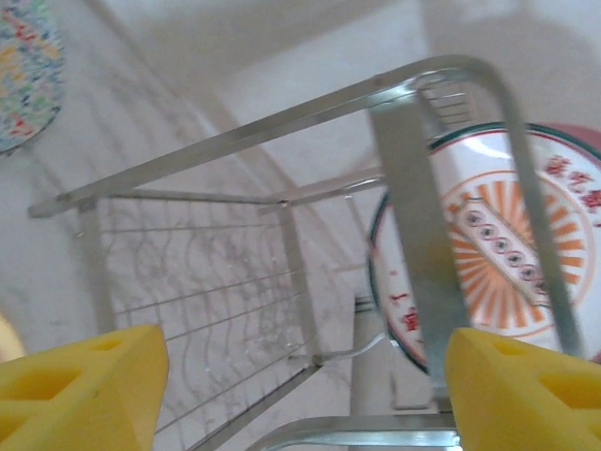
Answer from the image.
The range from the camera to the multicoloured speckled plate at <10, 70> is 38 centimeters.
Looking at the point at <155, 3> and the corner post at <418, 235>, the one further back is the point at <155, 3>.
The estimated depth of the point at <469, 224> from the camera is 27 centimeters.
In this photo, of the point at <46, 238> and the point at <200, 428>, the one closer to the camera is the point at <46, 238>.
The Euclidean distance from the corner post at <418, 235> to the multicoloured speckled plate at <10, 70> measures 40 centimeters.
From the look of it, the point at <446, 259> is 23 centimeters from the camera.
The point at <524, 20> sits 44 centimeters from the camera.
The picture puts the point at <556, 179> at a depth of 27 centimeters.
